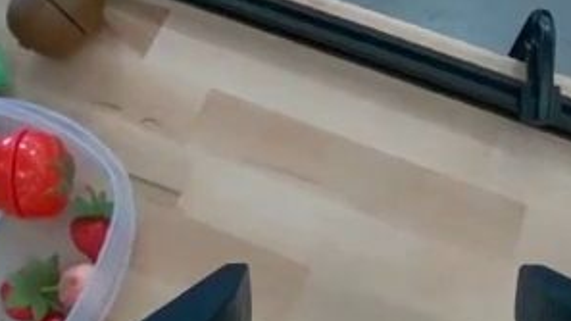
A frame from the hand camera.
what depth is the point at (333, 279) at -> 381 millimetres
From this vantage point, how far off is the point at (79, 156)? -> 413 millimetres
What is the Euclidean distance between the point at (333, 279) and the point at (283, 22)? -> 177 millimetres
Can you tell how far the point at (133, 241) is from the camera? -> 403 millimetres
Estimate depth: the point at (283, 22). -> 430 millimetres
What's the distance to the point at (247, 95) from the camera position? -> 429 millimetres
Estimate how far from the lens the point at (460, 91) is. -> 401 millimetres
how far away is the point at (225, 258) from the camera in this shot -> 393 millimetres
